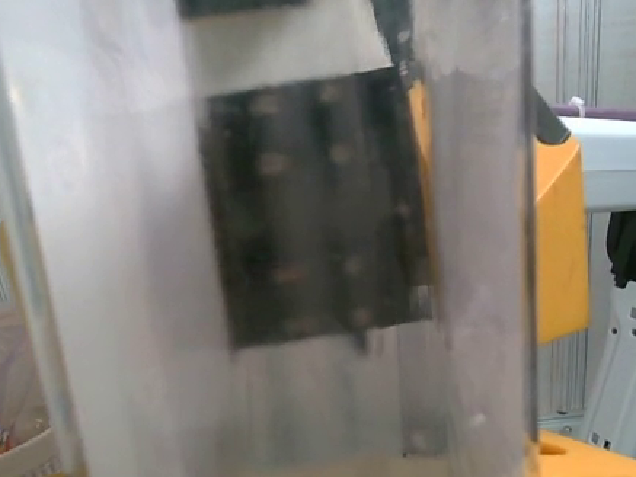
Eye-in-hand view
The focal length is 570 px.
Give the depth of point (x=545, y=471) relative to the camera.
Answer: 7.0 centimetres.
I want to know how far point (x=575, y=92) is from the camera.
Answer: 66.1 centimetres.
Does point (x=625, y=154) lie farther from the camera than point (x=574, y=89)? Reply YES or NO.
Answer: NO.
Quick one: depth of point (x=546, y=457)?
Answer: 7.4 centimetres.
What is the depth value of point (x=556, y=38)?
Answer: 64.2 centimetres.
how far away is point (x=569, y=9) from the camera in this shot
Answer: 63.2 centimetres.
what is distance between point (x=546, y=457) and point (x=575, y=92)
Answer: 68.1 centimetres.
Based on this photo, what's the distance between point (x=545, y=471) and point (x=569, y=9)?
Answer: 68.4 centimetres.
